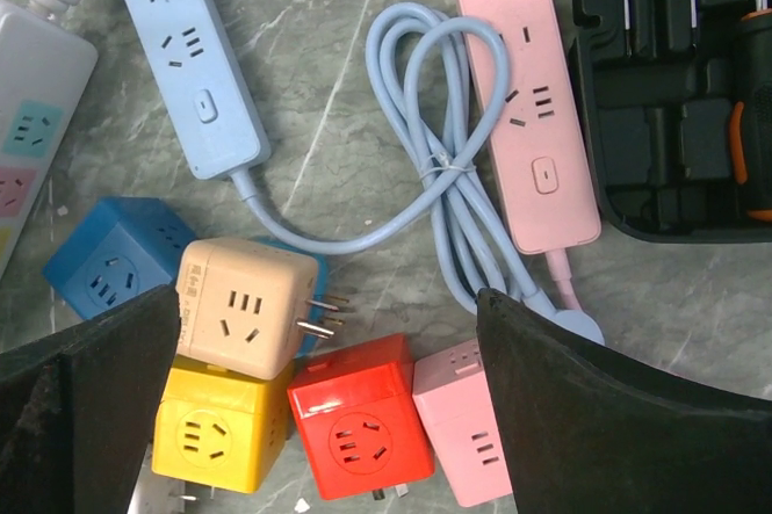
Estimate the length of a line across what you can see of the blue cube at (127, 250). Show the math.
Real size ≈ 7.5 cm
Opposite edges: (73, 307), (169, 208)
Size in pixels = √((169 − 73)² + (307 − 208)²) = 138 px
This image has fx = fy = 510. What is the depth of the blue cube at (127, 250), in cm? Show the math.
Depth = focal length × real size ÷ size in pixels = 510 × 7.5 ÷ 138 = 27.7 cm
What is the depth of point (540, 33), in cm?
25.0
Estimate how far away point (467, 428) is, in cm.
23.5
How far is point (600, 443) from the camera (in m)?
0.075
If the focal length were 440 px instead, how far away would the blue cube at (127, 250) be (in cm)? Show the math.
Depth = focal length × real size ÷ size in pixels = 440 × 7.5 ÷ 138 = 23.9 cm
